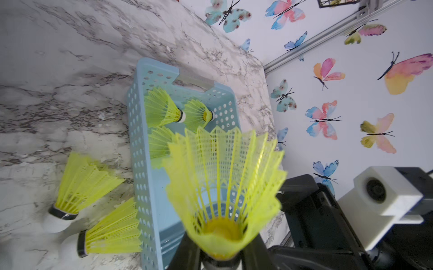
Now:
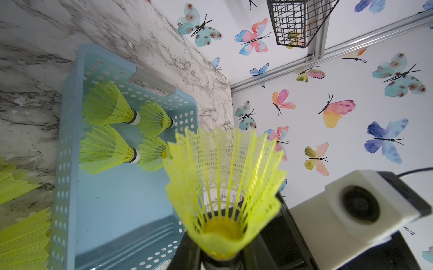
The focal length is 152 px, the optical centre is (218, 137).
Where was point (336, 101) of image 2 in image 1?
[404, 60]
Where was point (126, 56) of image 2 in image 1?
[166, 60]
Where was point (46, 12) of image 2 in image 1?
[106, 38]
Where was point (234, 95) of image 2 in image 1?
[268, 76]
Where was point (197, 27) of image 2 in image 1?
[224, 13]
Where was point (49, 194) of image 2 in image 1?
[130, 186]
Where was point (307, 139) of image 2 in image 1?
[364, 112]
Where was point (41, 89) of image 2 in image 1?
[113, 104]
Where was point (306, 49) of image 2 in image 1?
[358, 3]
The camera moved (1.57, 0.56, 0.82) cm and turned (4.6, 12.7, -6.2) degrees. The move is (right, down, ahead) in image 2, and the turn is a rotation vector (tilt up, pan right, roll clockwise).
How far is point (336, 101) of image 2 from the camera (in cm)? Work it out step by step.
Match in image 1: (404, 60)
Lens distortion: small
With the camera's turn undone = (404, 60) rotated by (-4.6, -12.7, 6.2) degrees = (338, 102)
Parallax in x = 338 - 336 = 2 px, too small to triangulate
Depth by eye ~ 61.3 cm
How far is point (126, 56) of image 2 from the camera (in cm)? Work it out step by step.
Match in image 1: (166, 60)
Lens distortion: small, but non-square pixels can throw off triangulation
Depth by eye ~ 30.7 cm
